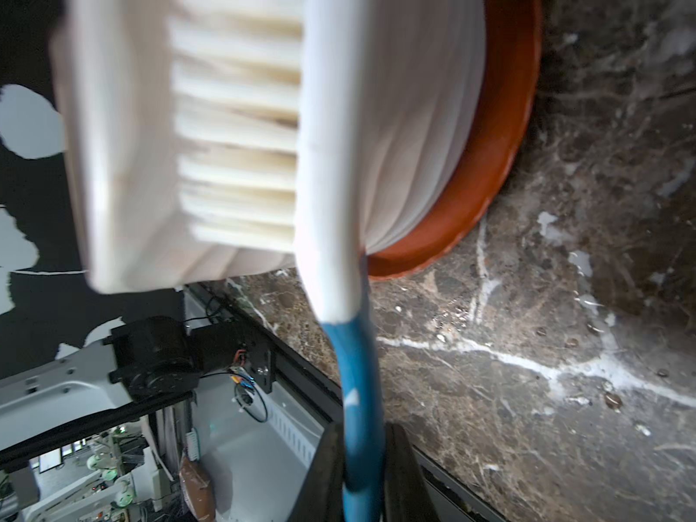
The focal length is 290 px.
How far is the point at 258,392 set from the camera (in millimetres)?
393

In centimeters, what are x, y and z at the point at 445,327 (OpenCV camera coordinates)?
(6.7, 4.3, 19.8)

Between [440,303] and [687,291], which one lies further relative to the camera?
[440,303]

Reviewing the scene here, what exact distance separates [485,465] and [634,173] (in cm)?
17.5

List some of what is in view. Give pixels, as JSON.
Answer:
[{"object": "bristles", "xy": [236, 135]}]

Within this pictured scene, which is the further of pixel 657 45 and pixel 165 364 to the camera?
pixel 165 364

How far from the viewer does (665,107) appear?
0.378 ft

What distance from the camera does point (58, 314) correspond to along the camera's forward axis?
538 mm

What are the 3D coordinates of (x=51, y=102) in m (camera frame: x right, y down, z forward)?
(-0.464, -0.232, 0.486)

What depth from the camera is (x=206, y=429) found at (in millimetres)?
638

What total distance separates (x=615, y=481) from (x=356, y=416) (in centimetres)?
16.0

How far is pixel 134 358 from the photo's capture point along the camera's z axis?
1.112 feet

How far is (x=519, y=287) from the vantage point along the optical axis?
161 mm

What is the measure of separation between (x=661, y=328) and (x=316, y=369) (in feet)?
0.888

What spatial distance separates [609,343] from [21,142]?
0.746 m

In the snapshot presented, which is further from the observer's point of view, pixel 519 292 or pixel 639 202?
pixel 519 292

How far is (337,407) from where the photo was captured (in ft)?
0.963

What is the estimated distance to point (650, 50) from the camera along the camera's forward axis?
11.7 cm
